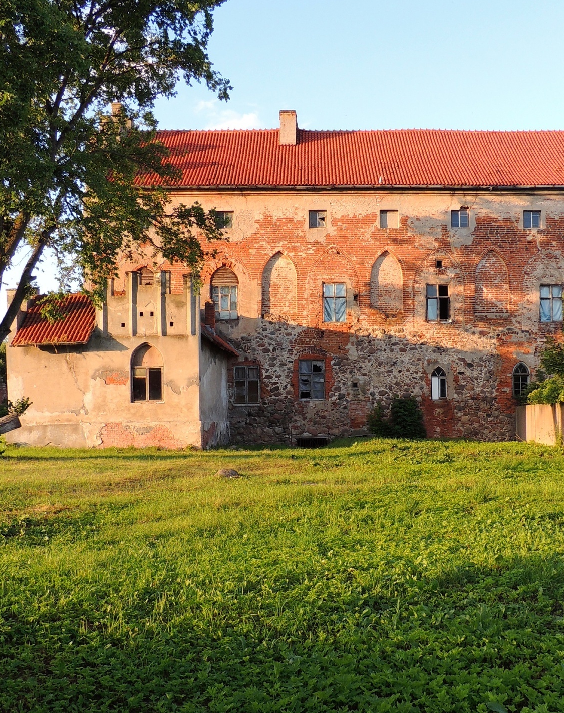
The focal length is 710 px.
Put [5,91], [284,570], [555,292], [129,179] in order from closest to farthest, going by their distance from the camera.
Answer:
1. [284,570]
2. [5,91]
3. [129,179]
4. [555,292]

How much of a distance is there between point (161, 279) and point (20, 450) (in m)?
6.48

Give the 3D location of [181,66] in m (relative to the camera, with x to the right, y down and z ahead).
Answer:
(-2.81, -8.14, 19.85)

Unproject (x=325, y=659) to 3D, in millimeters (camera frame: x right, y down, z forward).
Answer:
(318, 2172, 5099)

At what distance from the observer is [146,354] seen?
2186 cm

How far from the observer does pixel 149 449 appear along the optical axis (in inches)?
818

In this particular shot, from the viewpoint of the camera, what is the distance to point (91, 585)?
679 cm

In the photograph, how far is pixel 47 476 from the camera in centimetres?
1427

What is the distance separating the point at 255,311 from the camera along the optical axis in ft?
93.7

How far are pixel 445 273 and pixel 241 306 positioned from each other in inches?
331

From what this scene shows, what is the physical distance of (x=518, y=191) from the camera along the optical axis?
92.7ft

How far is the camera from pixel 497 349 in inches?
1105

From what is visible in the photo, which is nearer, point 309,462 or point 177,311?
point 309,462

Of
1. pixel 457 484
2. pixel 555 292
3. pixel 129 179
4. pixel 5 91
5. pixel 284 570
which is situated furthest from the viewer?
pixel 555 292

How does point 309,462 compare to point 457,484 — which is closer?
point 457,484

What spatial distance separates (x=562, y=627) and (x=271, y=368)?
75.2ft

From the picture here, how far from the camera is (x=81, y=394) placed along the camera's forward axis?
21.9 meters

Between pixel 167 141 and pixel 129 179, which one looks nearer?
pixel 129 179

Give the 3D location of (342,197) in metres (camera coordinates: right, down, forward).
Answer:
(2.49, -6.48, 28.56)

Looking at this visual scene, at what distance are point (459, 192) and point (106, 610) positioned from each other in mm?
25472

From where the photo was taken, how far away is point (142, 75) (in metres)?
20.2

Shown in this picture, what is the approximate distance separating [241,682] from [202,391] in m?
17.6

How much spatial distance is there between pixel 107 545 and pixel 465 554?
13.7 feet
